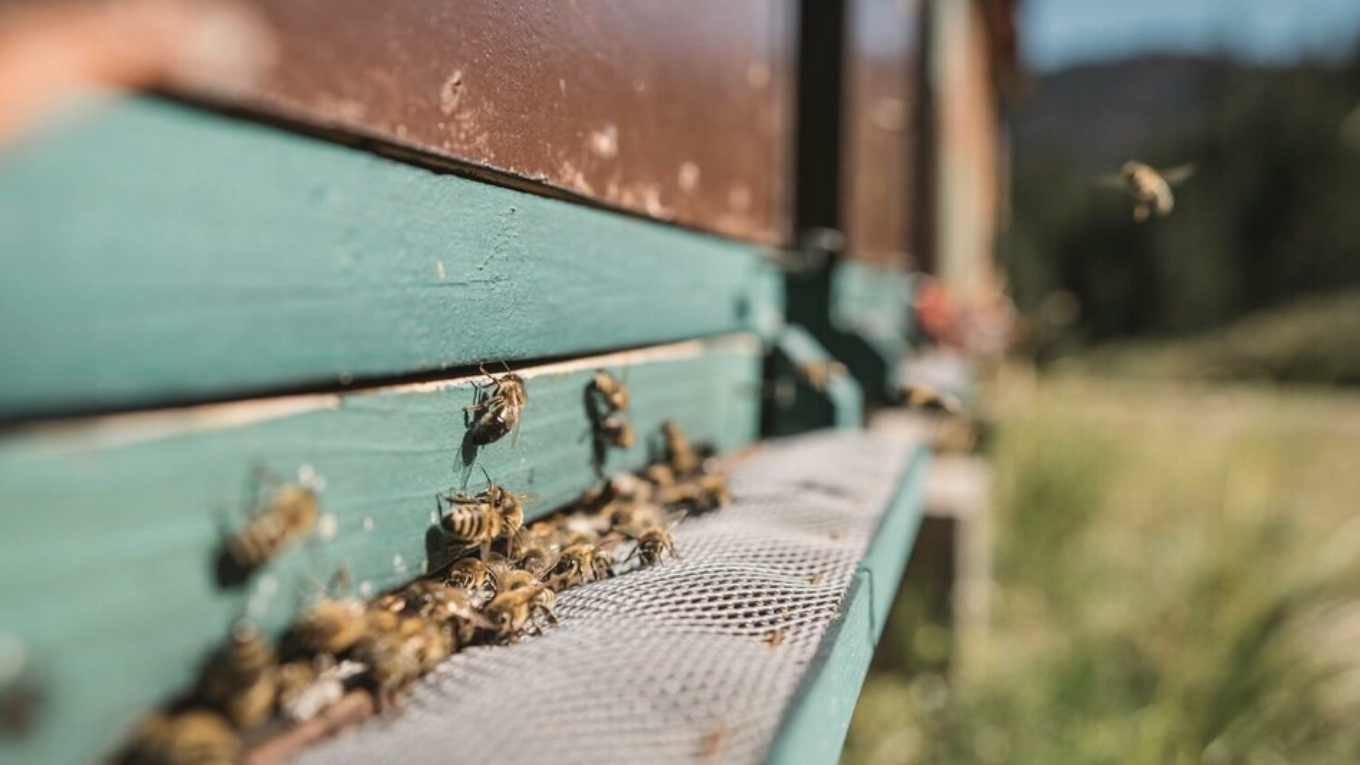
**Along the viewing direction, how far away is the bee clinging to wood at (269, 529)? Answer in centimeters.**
14.4 centimeters

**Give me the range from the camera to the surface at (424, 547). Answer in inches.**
6.9 inches

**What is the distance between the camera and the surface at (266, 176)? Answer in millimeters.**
147 millimeters

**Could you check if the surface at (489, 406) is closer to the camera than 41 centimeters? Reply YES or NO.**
YES

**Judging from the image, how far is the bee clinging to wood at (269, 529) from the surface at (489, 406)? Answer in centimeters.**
4.7 centimeters

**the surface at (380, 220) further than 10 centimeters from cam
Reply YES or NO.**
YES

